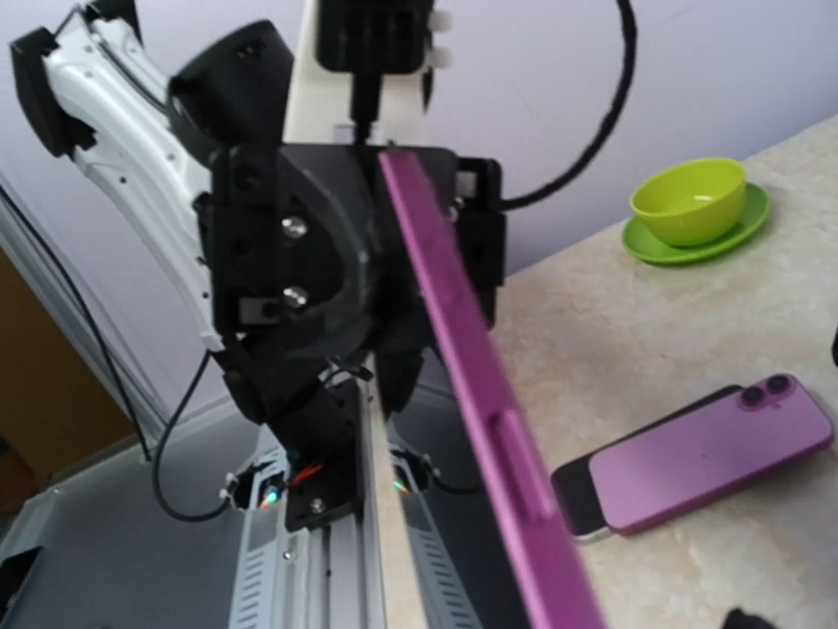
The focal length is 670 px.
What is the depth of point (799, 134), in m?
0.706
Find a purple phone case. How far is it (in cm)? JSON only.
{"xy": [690, 461], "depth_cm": 38.1}
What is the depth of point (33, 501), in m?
0.837
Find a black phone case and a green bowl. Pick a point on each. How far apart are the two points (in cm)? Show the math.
Black phone case: at (574, 488), depth ≈ 42.3 cm
Green bowl: at (697, 210), depth ≈ 55.5 cm
Gap in the image plane ≈ 25.0 cm
Depth gap = 55.5 − 42.3 = 13.2 cm
Distance = √(gap in the image plane² + depth gap²) = √(25.0² + 13.2²) = 28.3 cm
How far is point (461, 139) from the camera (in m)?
0.727
